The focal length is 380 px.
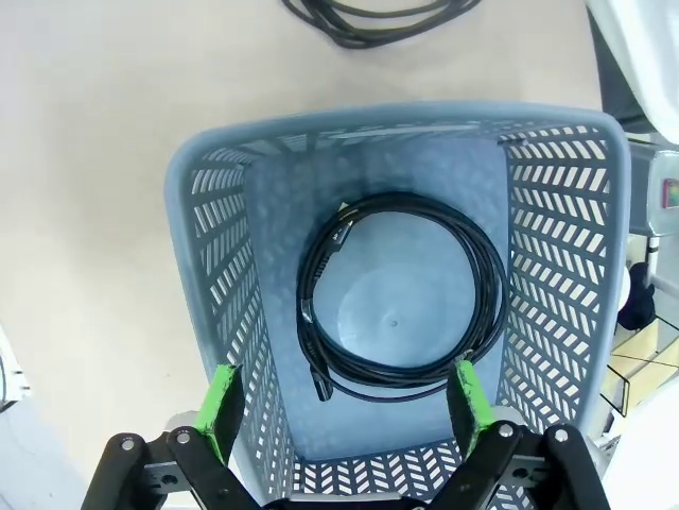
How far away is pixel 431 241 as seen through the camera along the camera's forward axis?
0.286 metres

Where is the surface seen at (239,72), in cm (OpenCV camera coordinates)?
(-6.9, -13.2, 23.9)

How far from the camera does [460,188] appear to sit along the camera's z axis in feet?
0.903

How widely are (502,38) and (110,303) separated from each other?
380 millimetres

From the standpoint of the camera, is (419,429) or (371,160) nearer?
(371,160)

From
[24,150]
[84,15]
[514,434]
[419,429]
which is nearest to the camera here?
[514,434]

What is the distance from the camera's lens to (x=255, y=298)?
0.862ft

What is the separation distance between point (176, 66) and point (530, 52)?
0.273 metres

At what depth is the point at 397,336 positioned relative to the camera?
30.7cm

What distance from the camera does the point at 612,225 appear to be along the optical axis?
0.552 feet

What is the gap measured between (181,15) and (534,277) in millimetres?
322

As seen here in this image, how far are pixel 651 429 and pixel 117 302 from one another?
0.755 m

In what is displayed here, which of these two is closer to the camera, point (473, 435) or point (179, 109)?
point (473, 435)

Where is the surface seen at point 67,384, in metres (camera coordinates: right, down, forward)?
(-0.265, 0.118, 0.296)

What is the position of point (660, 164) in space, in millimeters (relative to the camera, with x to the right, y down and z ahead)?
(927, -284, 799)

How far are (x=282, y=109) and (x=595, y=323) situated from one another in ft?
0.808

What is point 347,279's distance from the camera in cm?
28.9

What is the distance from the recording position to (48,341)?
0.923 ft

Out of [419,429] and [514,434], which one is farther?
[419,429]

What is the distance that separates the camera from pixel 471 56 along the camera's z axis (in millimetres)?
249

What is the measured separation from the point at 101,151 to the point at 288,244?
0.533ft

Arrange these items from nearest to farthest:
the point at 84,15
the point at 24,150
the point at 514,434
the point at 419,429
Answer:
the point at 514,434 → the point at 84,15 → the point at 24,150 → the point at 419,429

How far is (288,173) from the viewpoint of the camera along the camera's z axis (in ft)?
0.857
